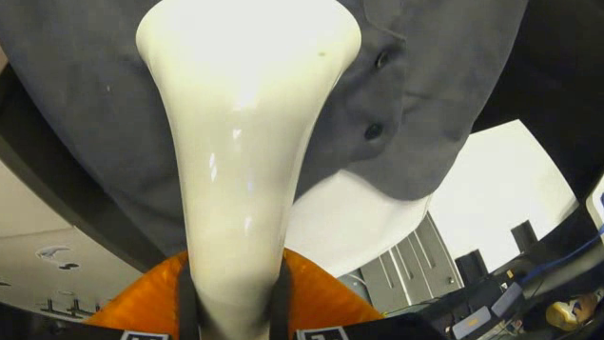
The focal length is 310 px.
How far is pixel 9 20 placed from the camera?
9.3cm

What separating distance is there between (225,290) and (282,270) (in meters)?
0.026

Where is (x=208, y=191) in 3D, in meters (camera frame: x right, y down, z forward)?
(-0.032, 0.009, 0.105)

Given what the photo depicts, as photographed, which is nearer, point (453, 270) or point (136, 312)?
point (136, 312)

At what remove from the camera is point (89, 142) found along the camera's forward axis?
6.62 inches

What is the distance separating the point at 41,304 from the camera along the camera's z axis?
1.400 feet

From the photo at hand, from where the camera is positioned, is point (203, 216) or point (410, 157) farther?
point (410, 157)

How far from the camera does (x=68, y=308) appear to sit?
466 mm

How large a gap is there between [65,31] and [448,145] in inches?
14.20

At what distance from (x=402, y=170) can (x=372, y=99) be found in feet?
0.386

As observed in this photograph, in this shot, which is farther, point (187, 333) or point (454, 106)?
point (454, 106)

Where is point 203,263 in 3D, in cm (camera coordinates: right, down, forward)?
(-3.5, 4.2, 10.7)

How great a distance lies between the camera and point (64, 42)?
0.121 metres

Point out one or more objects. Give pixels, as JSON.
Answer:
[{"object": "garment steamer", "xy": [240, 133]}, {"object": "white rounded form", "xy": [349, 219]}]

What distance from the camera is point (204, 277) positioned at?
0.347 feet

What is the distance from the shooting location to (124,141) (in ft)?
0.580

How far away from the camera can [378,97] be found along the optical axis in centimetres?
23.3

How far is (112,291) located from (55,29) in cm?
49.4
